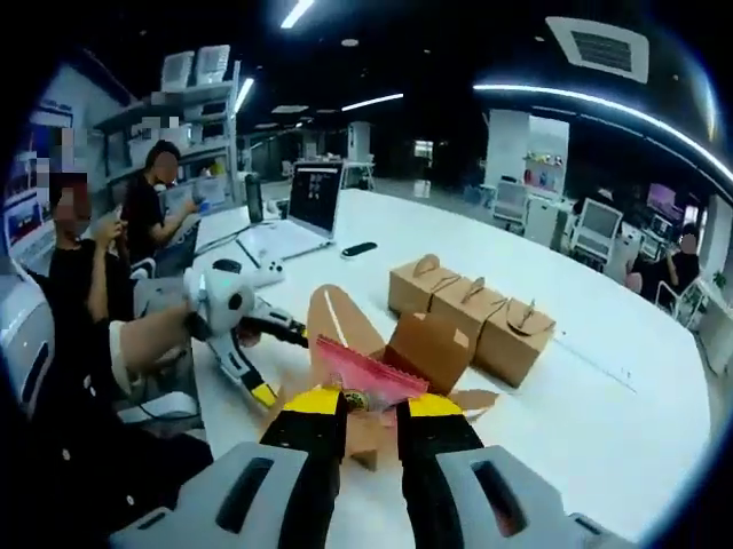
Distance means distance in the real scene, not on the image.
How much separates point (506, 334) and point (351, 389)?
0.267 m

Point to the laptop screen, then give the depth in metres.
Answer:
(312, 189), 0.795 metres

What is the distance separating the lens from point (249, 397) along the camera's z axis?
0.277 m

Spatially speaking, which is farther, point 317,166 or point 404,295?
point 317,166

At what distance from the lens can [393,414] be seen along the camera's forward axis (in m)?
0.101

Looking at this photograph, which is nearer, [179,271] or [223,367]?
[223,367]

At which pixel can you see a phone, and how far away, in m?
(359, 248), 0.697 m

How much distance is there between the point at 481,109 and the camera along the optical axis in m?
3.647

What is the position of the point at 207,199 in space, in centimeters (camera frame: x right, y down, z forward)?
(-143.5, -67.2, 168.6)

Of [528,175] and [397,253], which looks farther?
[528,175]

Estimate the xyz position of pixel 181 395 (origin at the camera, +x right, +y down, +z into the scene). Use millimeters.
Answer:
(-424, 266, 363)

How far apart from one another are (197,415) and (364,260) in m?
0.590

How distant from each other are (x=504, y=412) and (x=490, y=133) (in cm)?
517.4

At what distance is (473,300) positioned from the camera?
1.152ft

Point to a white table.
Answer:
(596, 378)

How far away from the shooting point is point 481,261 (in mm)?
675

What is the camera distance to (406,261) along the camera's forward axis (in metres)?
0.661

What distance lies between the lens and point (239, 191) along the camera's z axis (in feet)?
6.312

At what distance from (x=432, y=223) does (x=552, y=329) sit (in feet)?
2.580

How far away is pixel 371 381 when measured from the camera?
0.349 ft
